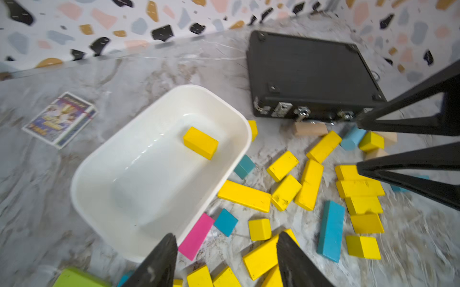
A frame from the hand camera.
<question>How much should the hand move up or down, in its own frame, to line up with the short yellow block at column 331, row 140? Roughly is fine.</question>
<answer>5 cm down</answer>
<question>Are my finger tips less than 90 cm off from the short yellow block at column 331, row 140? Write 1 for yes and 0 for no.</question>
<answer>1</answer>
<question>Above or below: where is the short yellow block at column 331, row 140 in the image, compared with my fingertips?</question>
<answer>above</answer>
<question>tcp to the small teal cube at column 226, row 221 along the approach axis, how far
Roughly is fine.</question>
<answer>around 12 cm</answer>
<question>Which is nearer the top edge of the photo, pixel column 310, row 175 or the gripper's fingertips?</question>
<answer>pixel column 310, row 175</answer>
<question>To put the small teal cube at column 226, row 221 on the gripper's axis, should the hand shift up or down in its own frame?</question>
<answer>down</answer>
